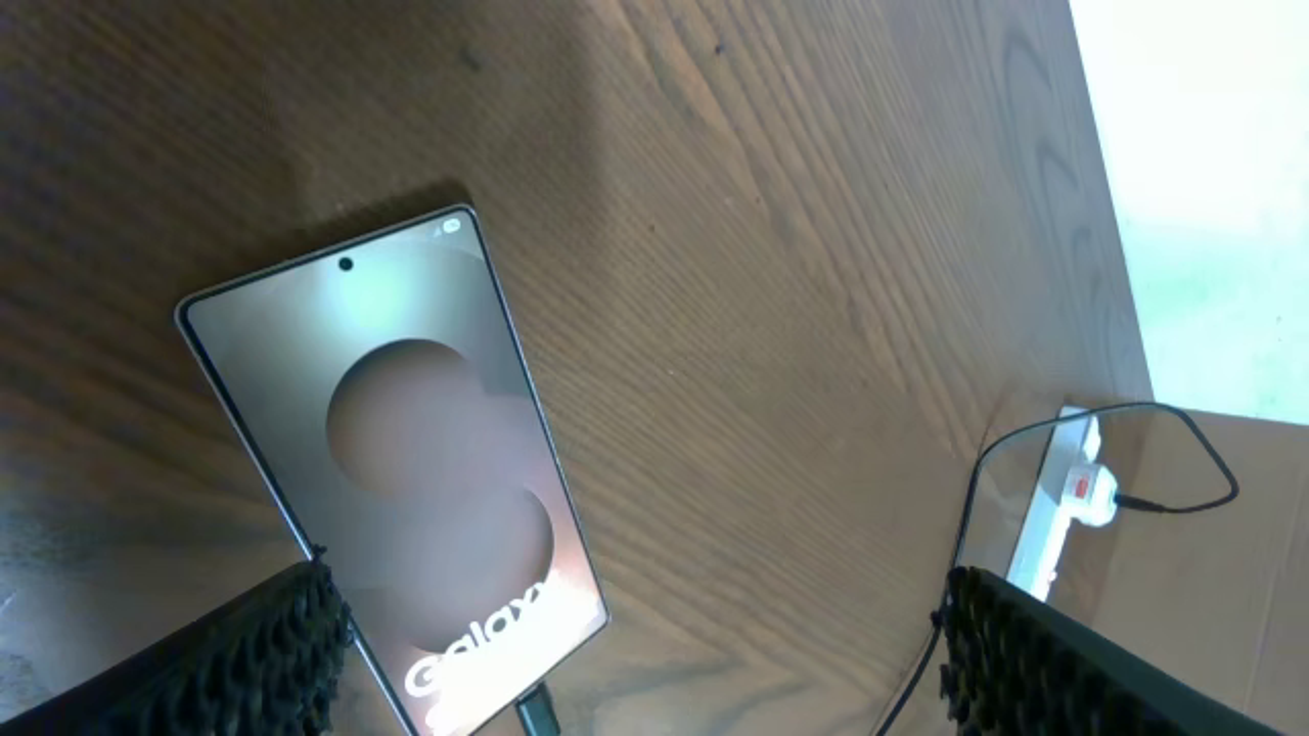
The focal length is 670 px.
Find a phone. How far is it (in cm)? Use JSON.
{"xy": [356, 348], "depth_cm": 17.1}
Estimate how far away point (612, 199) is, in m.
0.234
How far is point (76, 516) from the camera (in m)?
0.145
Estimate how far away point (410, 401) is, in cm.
18.3
